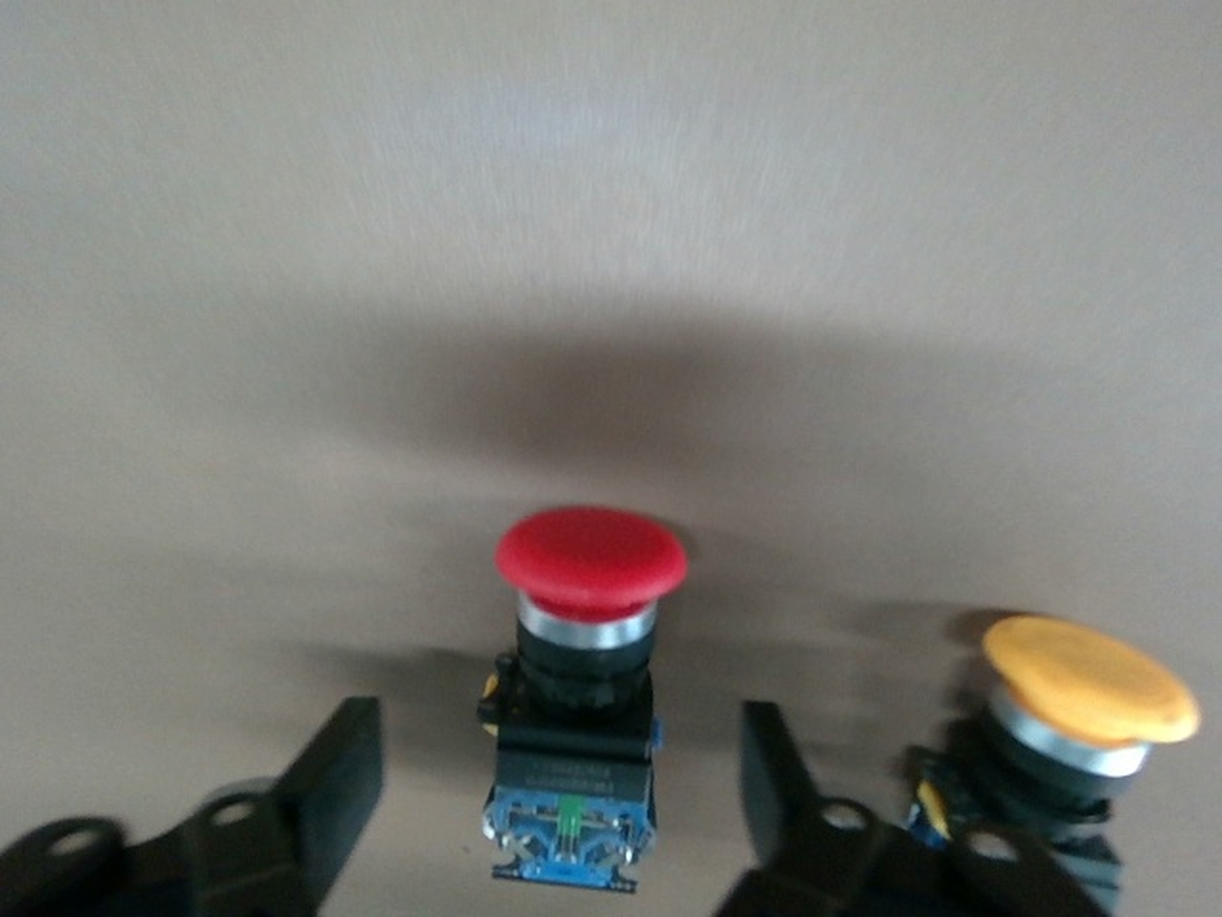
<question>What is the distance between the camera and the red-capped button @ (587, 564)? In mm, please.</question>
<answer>Its depth is about 148 mm.</answer>
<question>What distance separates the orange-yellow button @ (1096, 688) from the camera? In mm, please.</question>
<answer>Roughly 147 mm.</answer>
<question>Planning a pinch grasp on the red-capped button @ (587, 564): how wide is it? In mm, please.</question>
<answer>Approximately 41 mm.</answer>
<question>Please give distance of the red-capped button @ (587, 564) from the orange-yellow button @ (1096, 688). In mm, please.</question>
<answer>106 mm or so.</answer>
